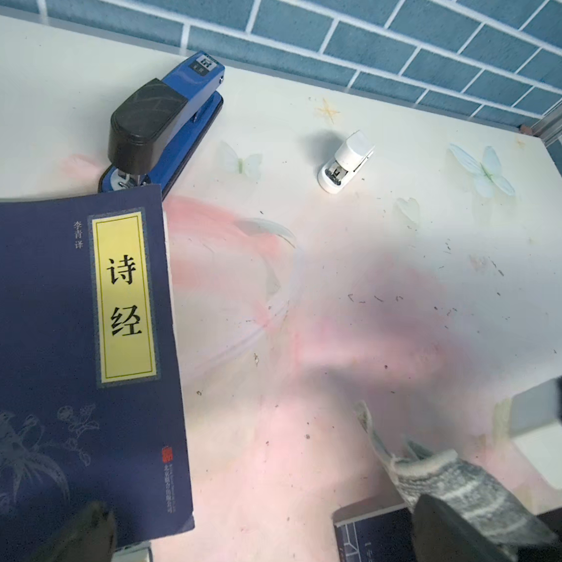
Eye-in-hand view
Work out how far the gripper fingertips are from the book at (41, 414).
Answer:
13.6 centimetres
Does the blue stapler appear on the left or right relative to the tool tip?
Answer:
left
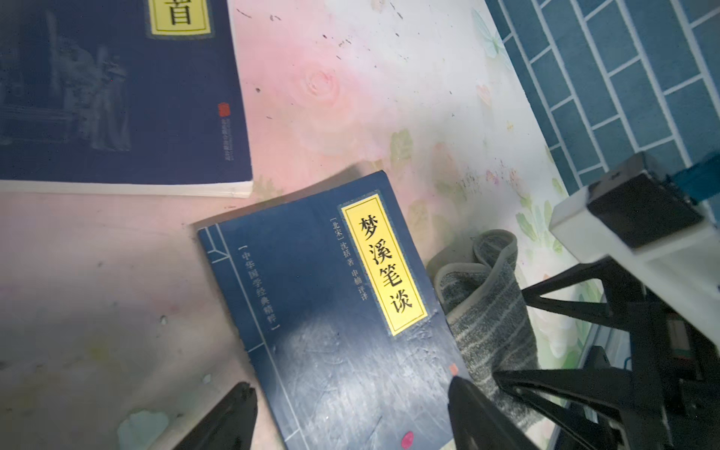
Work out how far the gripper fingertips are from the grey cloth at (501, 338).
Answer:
16.5 centimetres
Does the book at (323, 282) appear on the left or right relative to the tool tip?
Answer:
left
